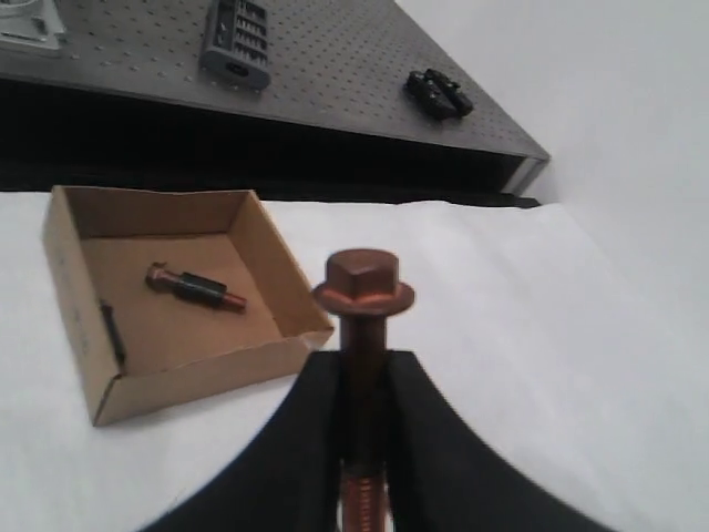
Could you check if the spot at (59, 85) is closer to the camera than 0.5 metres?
Yes.
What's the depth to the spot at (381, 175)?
I'd estimate 0.639 metres.
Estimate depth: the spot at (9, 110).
0.404 metres or so.
